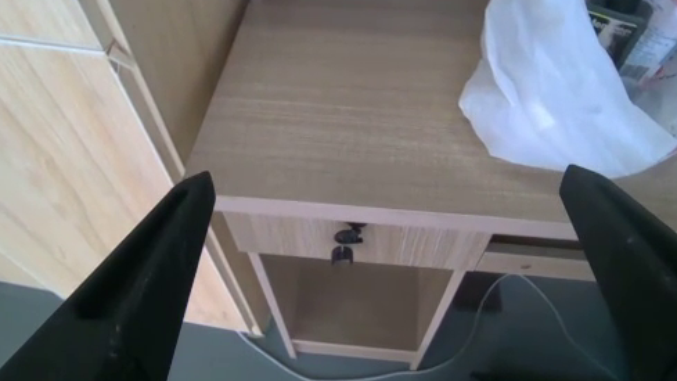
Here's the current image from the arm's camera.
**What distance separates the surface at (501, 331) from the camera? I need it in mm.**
1037 mm.

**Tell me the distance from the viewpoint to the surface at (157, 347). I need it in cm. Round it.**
9 cm.

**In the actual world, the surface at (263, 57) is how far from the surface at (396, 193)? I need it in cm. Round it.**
24 cm.

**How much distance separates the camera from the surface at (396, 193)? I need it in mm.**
425 mm.

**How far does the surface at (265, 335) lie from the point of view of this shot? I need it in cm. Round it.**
104 cm.

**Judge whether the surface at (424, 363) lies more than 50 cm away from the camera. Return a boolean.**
True

